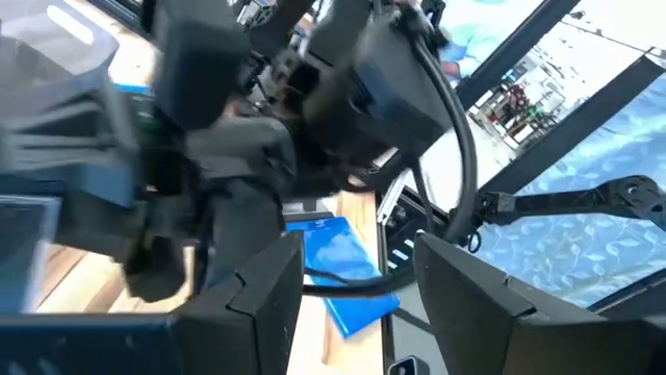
Question: Current distance from fingertips to the blue case located at (x=336, y=254) in centimeters? Reply in plain English.
Answer: About 43.5 centimeters straight-line.

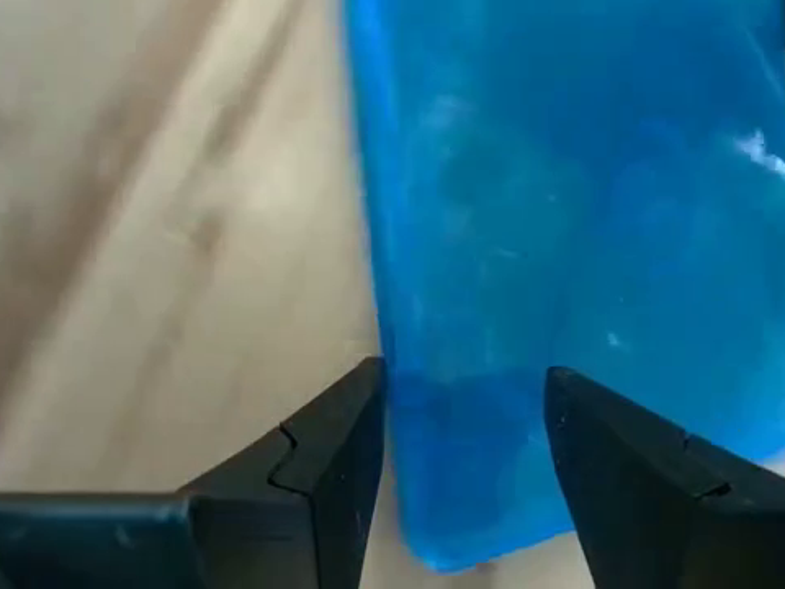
Question: Current distance from fingertips to the blue case located at (x=581, y=162) in centimeters? Reply in plain English.
Answer: About 7.4 centimeters straight-line.

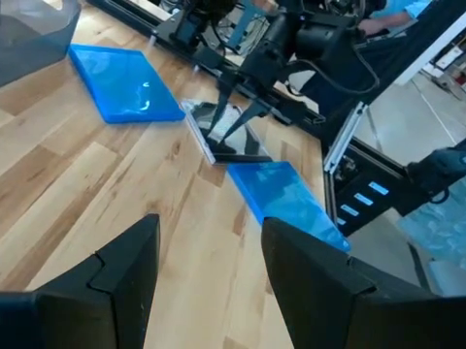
Question: Current distance from fingertips to the blue case located at (x=131, y=93) in centimeters? Reply in plain English.
Answer: About 43.0 centimeters straight-line.

